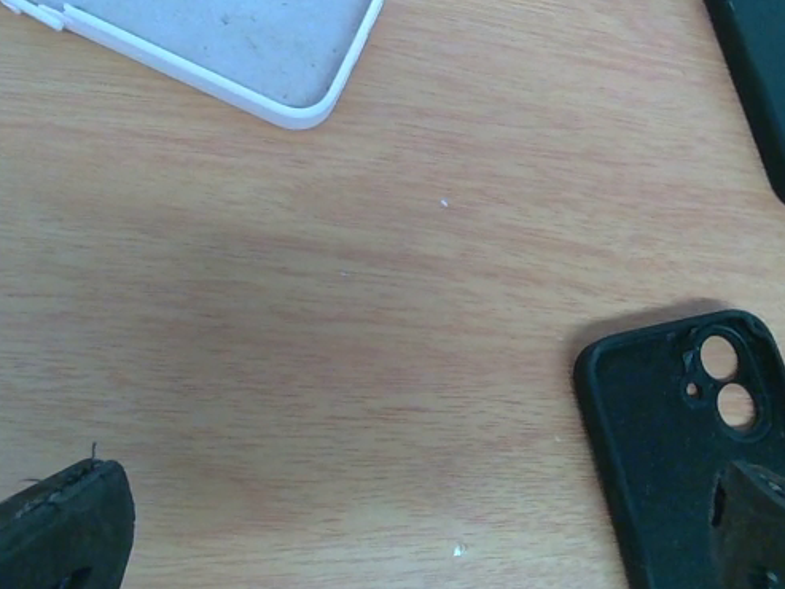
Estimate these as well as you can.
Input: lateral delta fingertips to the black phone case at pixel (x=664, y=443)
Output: right: 3.1 in
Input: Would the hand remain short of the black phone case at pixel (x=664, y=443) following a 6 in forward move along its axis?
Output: no
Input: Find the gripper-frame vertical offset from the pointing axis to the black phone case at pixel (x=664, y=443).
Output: down: 2.6 in
